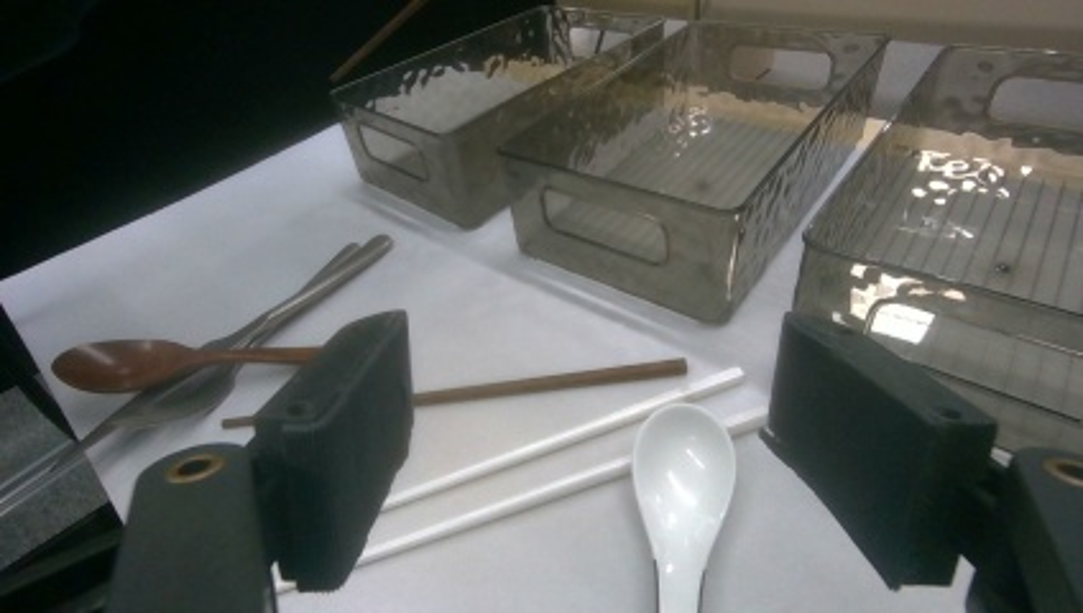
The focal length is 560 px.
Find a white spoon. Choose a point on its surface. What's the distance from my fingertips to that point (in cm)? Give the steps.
Where the fingertips would meet: at (584, 339), depth ≈ 11.2 cm
White spoon: at (683, 458), depth ≈ 23.7 cm
Ahead = object depth - fingertip depth = 23.7 - 11.2 = 12.5 cm
Right of the fingertips ≈ 5.2 cm
Down from the fingertips ≈ 5.8 cm
Straight-line distance = √(ahead² + right² + down²) = √(12.5² + 5.2² + 5.8²) = 14.7 cm
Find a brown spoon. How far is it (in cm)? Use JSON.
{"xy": [106, 366], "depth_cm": 30.0}
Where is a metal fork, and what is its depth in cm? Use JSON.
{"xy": [190, 397], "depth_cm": 31.6}
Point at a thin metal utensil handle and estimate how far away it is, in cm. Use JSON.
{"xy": [356, 259], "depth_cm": 39.1}
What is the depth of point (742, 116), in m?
0.479
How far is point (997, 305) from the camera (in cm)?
19.6
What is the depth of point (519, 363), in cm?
30.7
